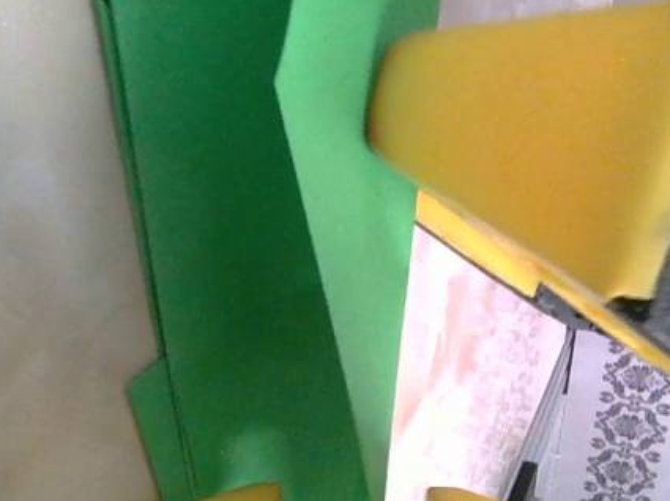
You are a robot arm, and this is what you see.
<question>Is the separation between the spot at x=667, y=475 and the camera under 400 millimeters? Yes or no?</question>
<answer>No</answer>
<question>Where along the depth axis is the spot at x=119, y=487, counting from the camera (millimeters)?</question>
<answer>81 millimeters</answer>
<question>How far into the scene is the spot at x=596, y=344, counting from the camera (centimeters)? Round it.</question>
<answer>63 centimeters</answer>
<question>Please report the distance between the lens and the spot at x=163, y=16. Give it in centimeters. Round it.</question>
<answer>7 centimeters</answer>
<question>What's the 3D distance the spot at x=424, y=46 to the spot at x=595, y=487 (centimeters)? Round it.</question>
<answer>72 centimeters</answer>
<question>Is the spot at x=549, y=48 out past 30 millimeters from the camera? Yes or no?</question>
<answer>Yes</answer>
